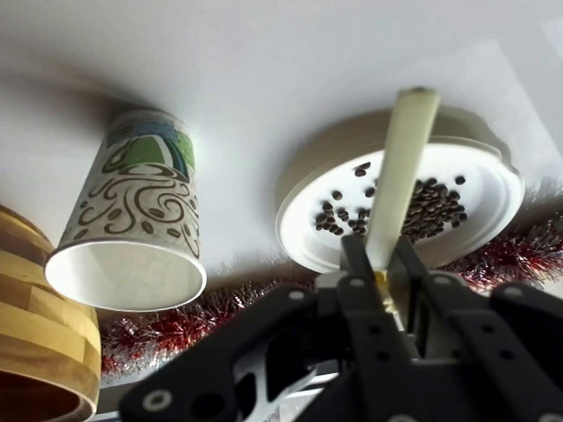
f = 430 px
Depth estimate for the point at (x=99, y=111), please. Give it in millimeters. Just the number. 295
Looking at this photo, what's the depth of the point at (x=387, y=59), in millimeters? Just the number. 269
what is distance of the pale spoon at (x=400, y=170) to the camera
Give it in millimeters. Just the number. 132
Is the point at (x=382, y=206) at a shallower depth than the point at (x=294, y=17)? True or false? true
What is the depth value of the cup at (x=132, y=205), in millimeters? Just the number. 236
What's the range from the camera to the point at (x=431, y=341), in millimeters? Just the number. 121
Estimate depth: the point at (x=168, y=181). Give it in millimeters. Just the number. 258
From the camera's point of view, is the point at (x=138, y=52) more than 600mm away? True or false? false
